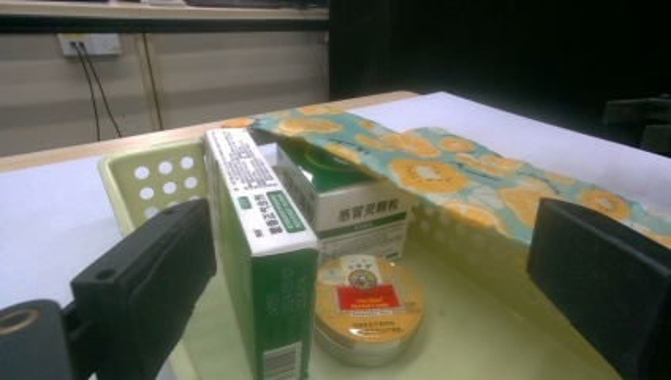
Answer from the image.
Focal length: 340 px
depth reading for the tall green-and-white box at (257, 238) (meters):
0.142
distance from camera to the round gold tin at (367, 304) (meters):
0.204
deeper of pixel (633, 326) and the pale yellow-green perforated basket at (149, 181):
pale yellow-green perforated basket at (149, 181)
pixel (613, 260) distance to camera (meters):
0.066
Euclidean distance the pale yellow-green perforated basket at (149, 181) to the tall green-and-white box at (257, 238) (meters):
0.136
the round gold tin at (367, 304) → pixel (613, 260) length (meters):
0.152
